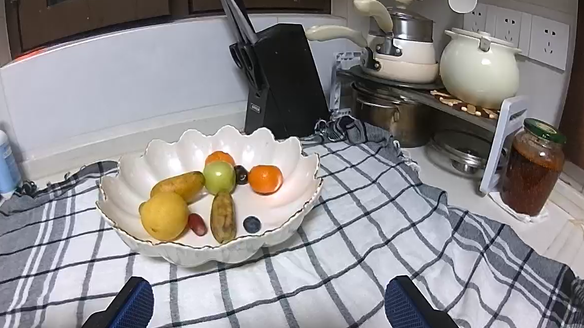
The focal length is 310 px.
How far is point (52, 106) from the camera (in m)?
0.491
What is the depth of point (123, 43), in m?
0.498
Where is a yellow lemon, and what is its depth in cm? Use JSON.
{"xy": [163, 215], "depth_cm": 33.2}
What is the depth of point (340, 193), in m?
0.456
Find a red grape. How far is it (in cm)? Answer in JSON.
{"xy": [198, 223], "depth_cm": 36.5}
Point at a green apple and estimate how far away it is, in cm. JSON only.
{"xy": [220, 175], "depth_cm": 41.7}
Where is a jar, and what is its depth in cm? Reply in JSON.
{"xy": [533, 167], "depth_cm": 34.5}
